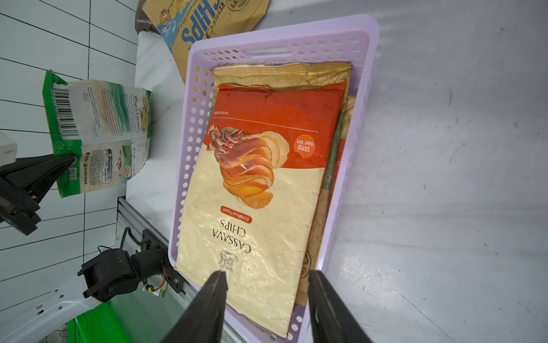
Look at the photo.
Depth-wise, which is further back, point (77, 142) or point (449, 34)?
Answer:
point (77, 142)
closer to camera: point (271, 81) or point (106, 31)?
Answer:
point (271, 81)
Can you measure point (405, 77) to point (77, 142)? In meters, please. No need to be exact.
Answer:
0.51 m
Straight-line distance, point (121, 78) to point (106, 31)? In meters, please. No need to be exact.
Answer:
0.11 m
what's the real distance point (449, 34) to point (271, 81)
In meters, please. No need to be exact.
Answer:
0.19 m
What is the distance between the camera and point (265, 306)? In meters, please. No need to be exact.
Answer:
0.23 m
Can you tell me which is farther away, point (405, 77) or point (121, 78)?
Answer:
point (121, 78)
